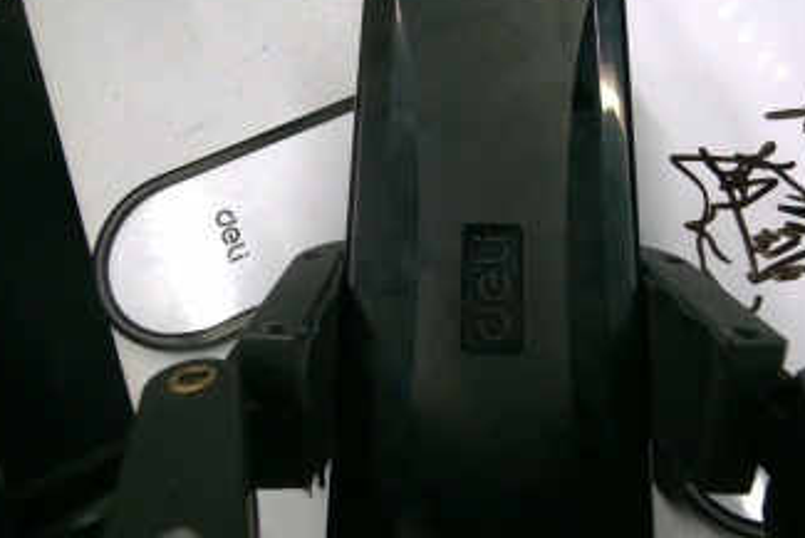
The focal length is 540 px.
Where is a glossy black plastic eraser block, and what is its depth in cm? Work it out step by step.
Pixel: (489, 241)
Edges: (350, 249), (635, 249)
Size in the image = 635 - 350 = 285 px
Actual size ≈ 4.1 cm
Distance from the camera = focal length × actual size / size in the image = 540 × 4.1 / 285 = 7.8 cm
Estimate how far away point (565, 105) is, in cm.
8.2
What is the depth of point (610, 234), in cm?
7.7
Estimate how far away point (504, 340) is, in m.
0.073
